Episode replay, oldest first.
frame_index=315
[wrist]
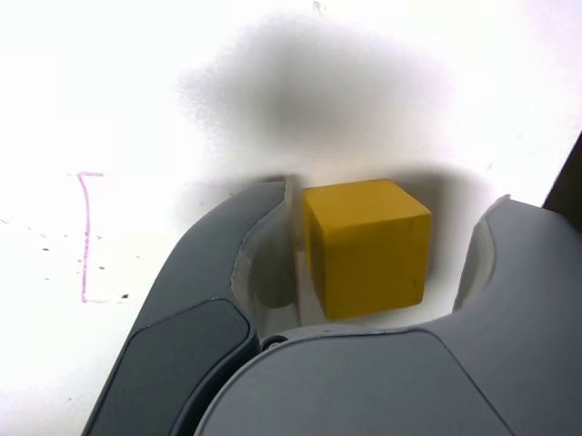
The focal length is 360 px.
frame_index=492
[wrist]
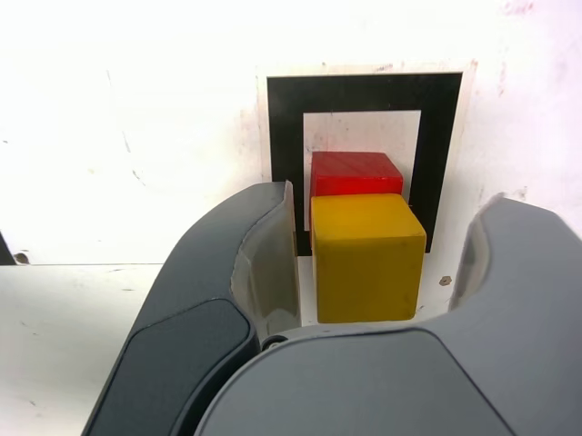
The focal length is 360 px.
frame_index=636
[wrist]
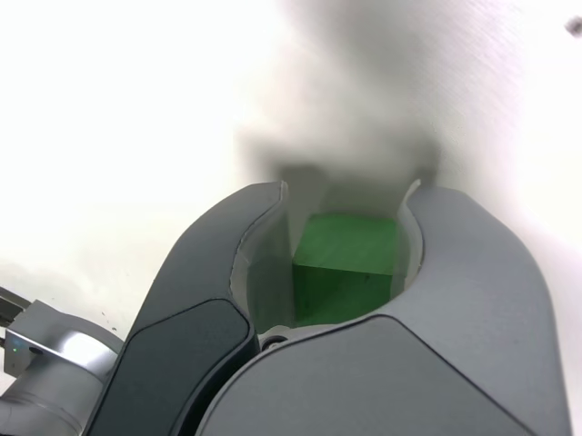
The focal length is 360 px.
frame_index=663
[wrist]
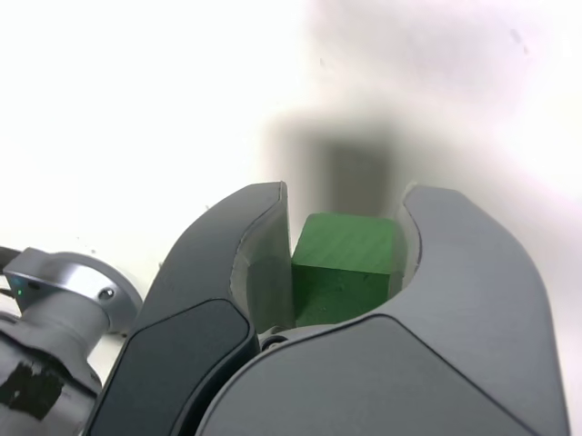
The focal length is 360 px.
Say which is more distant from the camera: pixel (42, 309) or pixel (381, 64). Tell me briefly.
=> Probably pixel (42, 309).
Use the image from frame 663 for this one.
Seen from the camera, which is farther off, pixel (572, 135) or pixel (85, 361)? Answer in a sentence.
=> I'd go with pixel (85, 361).
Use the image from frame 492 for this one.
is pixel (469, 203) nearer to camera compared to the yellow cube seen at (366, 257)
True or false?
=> false
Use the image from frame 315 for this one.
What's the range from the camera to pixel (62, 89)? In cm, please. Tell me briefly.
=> 12.3cm or so.
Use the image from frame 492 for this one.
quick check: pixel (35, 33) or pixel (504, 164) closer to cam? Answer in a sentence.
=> Pretty sure it's pixel (35, 33).
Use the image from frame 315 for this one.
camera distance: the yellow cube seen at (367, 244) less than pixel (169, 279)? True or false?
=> false
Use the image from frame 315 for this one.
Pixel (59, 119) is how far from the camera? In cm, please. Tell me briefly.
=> 12.7cm from the camera.
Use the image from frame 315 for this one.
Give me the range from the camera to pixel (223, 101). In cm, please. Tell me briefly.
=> Roughly 13.2cm from the viewpoint.
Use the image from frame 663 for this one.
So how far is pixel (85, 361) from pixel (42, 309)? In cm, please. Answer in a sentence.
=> It's about 5.7cm.
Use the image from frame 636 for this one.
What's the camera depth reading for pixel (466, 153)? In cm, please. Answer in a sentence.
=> Its depth is about 13.7cm.
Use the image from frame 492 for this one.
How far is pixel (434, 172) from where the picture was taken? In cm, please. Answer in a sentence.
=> That's 19.9cm.
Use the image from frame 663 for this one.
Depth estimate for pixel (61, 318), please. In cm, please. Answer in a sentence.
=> The camera is 29.3cm from pixel (61, 318).
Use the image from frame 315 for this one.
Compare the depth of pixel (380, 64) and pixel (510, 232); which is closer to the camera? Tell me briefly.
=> Pixel (510, 232), I think.
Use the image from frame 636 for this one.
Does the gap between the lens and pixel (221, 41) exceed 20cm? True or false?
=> false
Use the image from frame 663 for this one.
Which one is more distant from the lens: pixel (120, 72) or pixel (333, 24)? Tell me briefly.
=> pixel (120, 72)
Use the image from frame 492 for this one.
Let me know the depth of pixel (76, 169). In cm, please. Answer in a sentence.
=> It's roughly 19.9cm from the lens.
